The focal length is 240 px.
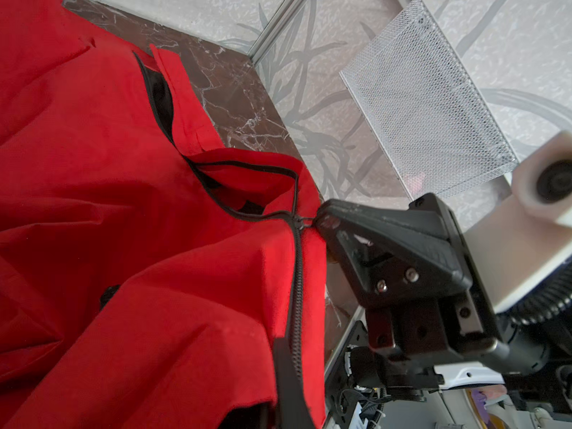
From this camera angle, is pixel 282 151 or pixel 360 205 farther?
pixel 282 151

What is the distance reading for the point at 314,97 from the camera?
713 mm

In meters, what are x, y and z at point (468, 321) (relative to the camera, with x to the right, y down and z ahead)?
(0.101, 0.056, 0.141)

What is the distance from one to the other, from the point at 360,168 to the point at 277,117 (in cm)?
27.1

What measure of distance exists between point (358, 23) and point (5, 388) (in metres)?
0.812

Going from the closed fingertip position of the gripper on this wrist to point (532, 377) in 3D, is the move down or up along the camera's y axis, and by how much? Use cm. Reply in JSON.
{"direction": "down", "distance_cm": 7.0}

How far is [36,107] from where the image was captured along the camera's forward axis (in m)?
0.220

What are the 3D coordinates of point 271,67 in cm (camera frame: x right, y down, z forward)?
(-5.0, -43.5, 76.0)

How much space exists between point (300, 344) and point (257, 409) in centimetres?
5.1

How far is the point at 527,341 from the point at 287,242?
188mm

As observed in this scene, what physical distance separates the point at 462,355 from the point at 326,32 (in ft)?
2.430

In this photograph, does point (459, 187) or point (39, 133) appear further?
point (459, 187)

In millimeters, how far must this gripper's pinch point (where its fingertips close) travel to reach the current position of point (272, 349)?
11

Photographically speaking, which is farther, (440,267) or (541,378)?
(541,378)

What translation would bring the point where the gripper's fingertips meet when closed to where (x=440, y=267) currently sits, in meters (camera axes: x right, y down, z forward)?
(0.091, -0.023, 0.044)

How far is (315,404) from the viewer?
11.0 centimetres

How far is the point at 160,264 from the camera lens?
0.118m

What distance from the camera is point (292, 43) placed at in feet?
2.319

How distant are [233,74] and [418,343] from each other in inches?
25.32

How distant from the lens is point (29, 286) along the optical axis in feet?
0.561

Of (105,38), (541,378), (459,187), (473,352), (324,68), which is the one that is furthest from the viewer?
(324,68)

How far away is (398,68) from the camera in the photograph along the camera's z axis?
1.906ft

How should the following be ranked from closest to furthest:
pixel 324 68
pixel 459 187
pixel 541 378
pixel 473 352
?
pixel 473 352, pixel 541 378, pixel 459 187, pixel 324 68

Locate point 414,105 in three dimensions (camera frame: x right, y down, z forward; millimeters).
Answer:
(300, -239, 587)

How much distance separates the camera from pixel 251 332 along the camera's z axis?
86 millimetres

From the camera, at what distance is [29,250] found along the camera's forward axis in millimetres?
177

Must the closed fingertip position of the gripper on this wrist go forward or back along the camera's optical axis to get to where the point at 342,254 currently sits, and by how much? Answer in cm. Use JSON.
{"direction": "forward", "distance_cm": 6.5}
